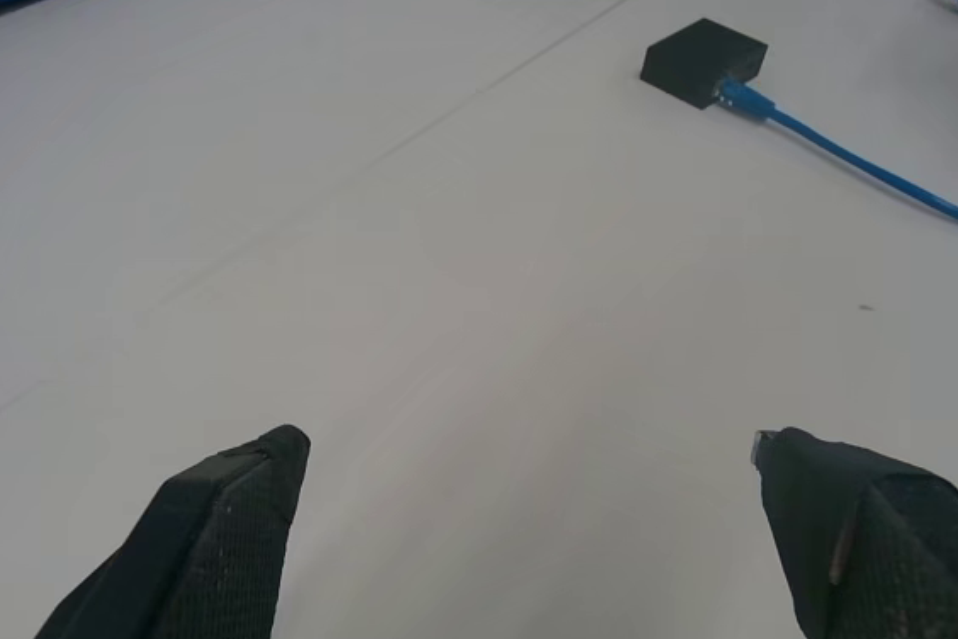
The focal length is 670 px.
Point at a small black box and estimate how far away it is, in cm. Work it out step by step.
Position in the image: (685, 65)
Endpoints: (660, 40), (740, 81)
Size in the image = √((740 - 660)² + (81 - 40)²) = 90 px
Actual size ≈ 4.9 cm
Depth = focal length × actual size / size in the image = 670 × 4.9 / 90 = 36.5 cm
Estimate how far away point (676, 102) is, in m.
0.356
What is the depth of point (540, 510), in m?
0.193
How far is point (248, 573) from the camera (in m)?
0.078
